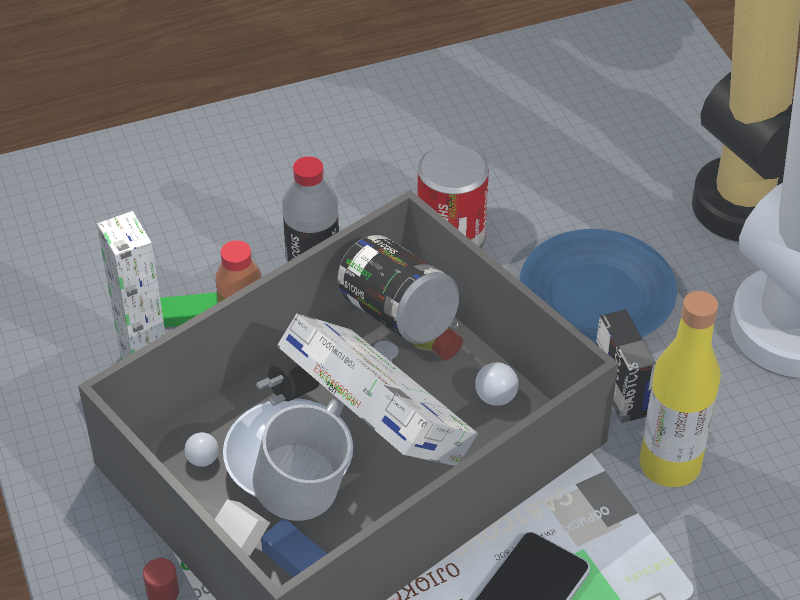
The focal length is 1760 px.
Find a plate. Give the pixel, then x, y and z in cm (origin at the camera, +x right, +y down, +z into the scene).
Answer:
(601, 279), at (21.4, -2.2, 186.7)

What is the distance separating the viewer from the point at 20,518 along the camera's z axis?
1.67 meters

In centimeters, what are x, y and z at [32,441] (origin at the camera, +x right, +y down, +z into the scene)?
(-36.1, 13.9, 172.7)

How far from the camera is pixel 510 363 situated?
1.78m

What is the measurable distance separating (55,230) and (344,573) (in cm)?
60.6

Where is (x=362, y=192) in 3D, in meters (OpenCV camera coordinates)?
(-0.042, -0.120, 1.961)

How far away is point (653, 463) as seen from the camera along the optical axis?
167.7cm

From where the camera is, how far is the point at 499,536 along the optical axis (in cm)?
165.0

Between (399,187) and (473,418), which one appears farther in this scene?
(399,187)

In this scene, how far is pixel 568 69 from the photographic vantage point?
210.2 centimetres

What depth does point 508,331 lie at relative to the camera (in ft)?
5.76

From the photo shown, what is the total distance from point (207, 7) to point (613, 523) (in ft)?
7.22

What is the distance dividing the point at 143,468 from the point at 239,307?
0.20 m

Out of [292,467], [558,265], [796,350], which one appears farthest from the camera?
[558,265]

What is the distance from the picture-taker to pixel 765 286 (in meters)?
1.79

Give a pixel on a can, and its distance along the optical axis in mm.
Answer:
(456, 187), 1809 mm

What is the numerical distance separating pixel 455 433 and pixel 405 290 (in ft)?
0.49

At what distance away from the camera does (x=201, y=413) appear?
1744 millimetres

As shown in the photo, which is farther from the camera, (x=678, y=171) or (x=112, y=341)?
(x=678, y=171)
